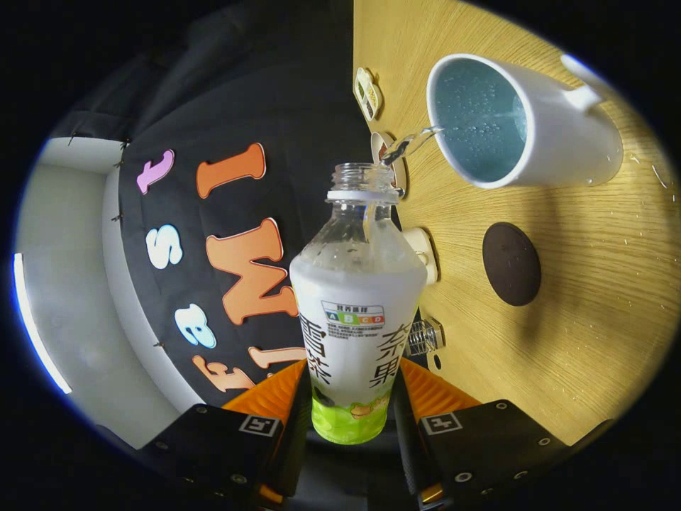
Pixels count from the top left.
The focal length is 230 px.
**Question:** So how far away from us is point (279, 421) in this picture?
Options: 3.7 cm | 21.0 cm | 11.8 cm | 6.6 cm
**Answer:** 6.6 cm

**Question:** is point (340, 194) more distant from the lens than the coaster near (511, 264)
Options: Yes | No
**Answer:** No

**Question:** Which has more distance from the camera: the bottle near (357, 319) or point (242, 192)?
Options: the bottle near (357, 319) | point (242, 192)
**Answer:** point (242, 192)

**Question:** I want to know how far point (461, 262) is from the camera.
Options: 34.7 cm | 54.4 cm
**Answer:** 34.7 cm

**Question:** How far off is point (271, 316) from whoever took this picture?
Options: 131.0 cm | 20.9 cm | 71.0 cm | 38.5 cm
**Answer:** 71.0 cm

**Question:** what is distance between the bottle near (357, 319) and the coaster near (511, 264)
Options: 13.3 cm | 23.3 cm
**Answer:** 23.3 cm

